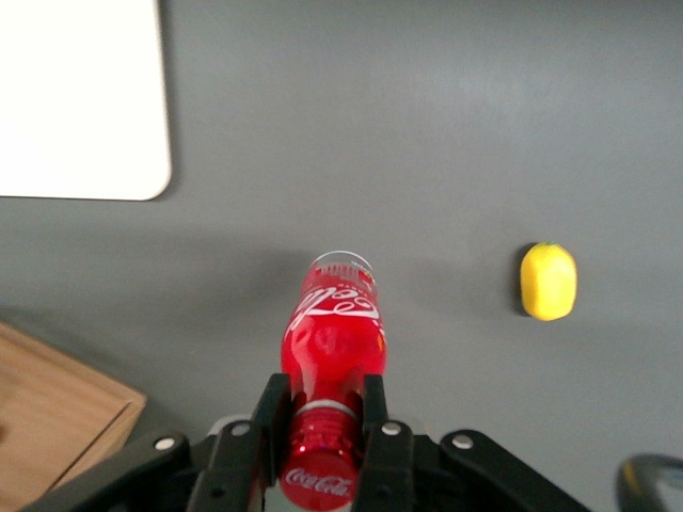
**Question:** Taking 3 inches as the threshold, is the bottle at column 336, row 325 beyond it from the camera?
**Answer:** Yep.

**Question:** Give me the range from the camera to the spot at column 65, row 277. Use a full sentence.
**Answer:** The depth of the spot at column 65, row 277 is 17.9 inches.

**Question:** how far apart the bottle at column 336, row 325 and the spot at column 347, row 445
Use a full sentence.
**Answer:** The spot at column 347, row 445 lies at a distance from the bottle at column 336, row 325 of about 2.2 inches.

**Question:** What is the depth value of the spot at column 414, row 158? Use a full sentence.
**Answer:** Along the camera's viewing axis, the spot at column 414, row 158 is 16.7 inches out.

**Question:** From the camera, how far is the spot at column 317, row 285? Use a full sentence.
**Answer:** The distance from the camera to the spot at column 317, row 285 is 8.0 inches.

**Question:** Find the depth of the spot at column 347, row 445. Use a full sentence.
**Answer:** The distance from the camera to the spot at column 347, row 445 is 4.7 inches.

